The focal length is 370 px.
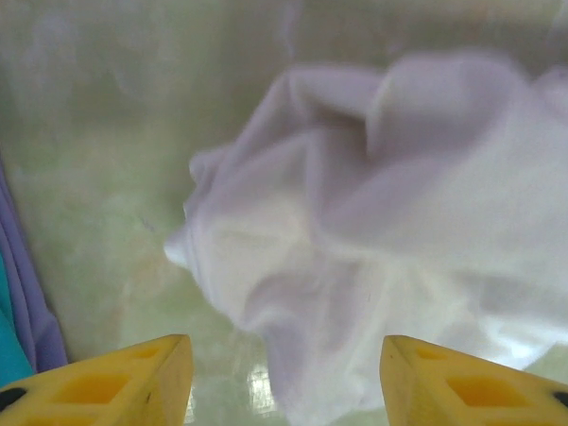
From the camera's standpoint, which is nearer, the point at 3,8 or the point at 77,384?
the point at 77,384

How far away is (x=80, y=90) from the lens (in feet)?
0.601

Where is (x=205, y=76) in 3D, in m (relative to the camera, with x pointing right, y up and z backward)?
(-0.040, 0.069, -0.187)

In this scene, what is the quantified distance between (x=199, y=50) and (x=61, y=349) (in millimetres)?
169

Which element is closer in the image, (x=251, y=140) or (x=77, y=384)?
(x=77, y=384)

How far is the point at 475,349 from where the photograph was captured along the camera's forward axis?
0.177 m

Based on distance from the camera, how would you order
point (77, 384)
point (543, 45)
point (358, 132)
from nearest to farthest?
point (77, 384) → point (358, 132) → point (543, 45)

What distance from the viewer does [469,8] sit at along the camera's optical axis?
0.193m

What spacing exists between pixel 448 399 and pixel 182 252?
5.65 inches

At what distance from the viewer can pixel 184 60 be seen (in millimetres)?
185

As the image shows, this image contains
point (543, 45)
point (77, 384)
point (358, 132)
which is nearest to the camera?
point (77, 384)

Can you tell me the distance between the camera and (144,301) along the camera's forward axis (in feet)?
0.649

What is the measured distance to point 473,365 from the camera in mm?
73

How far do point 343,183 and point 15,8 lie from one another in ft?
0.584

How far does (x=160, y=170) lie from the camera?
0.191 metres

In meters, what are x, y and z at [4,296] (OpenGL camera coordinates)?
(-0.125, -0.037, -0.163)

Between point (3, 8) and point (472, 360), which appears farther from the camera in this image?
point (3, 8)

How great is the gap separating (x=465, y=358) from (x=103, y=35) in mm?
202

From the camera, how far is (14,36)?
0.585ft

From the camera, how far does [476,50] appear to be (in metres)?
0.195

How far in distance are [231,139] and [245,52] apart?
4.4 centimetres

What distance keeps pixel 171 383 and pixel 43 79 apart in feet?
0.569

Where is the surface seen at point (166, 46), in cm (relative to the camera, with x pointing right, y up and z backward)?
(-5.9, 8.3, -18.4)
